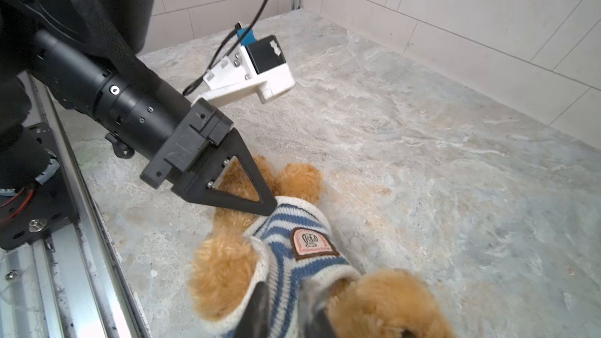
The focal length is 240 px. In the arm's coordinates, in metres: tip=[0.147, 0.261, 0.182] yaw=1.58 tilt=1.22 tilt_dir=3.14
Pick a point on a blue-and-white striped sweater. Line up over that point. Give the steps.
Blue-and-white striped sweater: at (289, 237)
Spot straight below the gripper: (272, 322)
Offset right in the image ≈ 0.014 m
Offset up in the image ≈ 0.055 m
Image right, in the arm's axes = (cos(yaw), sin(yaw)) = (cos(1.58), sin(1.58)) = (-0.009, 1.000)
Image up, in the arm's axes = (-sin(yaw), cos(yaw)) = (-1.000, -0.009)
Move = offset right * image right + offset up * image up = 0.014 * (-0.009, 1.000) + 0.055 * (-1.000, -0.009) = (-0.055, 0.014) m
New position = tip + move = (0.147, 0.261) + (-0.055, 0.014) = (0.092, 0.275) m
Distance to move = sqrt((-0.055)^2 + 0.014^2) = 0.057 m
Lined up before moving (within 0.02 m)? 0.057 >= 0.02, so no
